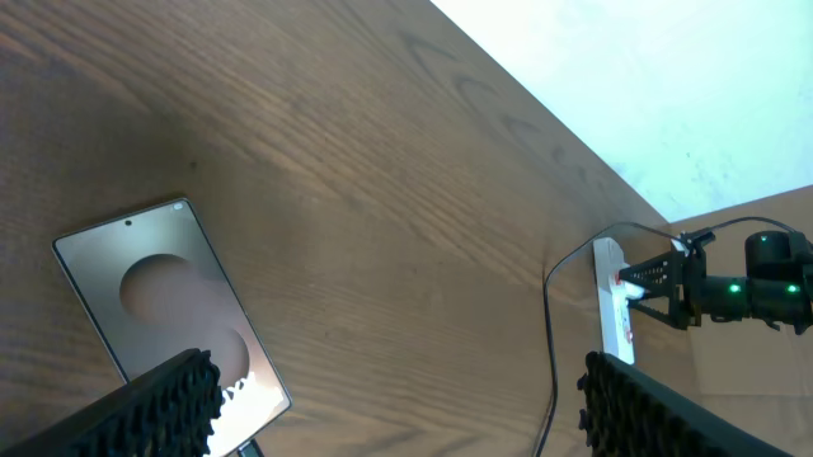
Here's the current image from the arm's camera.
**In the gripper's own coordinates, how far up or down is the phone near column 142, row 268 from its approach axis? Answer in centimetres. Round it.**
You'd move 6 cm down.

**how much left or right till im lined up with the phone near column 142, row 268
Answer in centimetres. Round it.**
Close to 16 cm to the left.

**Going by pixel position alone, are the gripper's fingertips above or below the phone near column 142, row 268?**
In the photo, the gripper's fingertips are below the phone near column 142, row 268.

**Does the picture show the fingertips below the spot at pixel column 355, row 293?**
Yes.

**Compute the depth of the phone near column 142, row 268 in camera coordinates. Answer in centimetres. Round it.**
Close to 25 cm.

